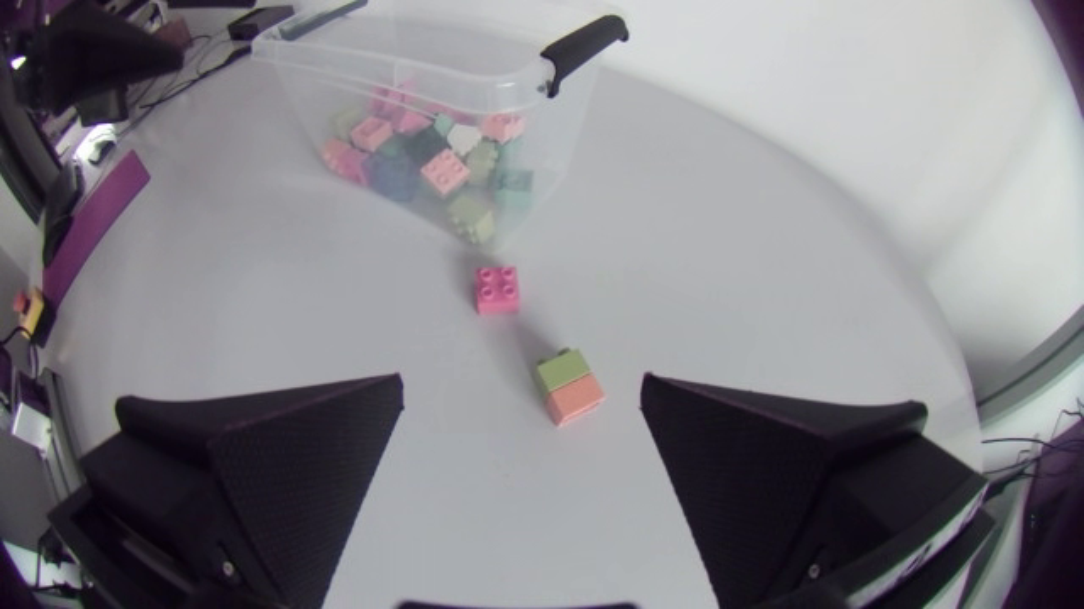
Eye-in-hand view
* **width of the red brick:** 3.1 cm
* **camera range to the red brick:** 28.7 cm
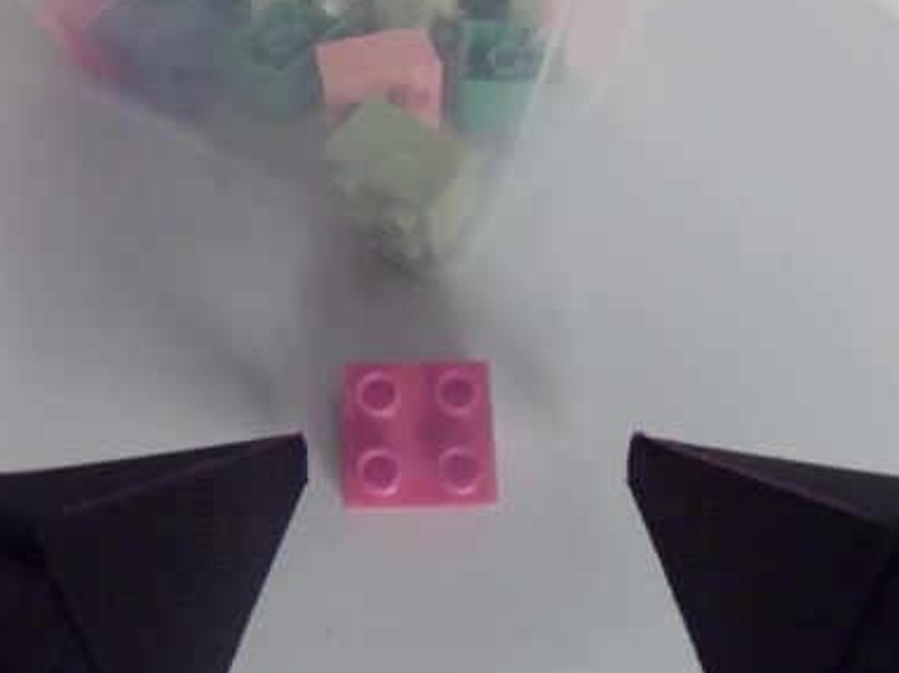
* **width of the pink brick:** 3.1 cm
* **camera range to the pink brick:** 10.7 cm
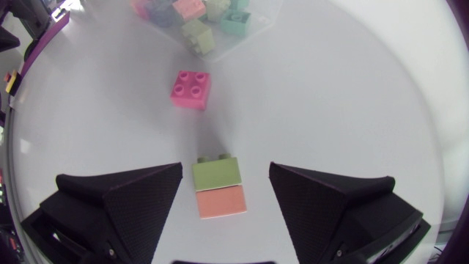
* **width of the pink-red brick:** 3.3 cm
* **camera range to the pink-red brick:** 14.2 cm
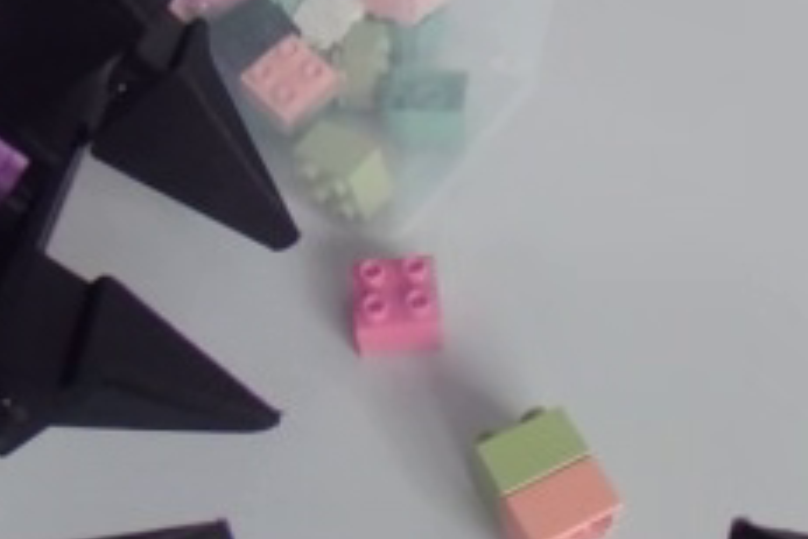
* **camera range to the red brick:** 28.9 cm
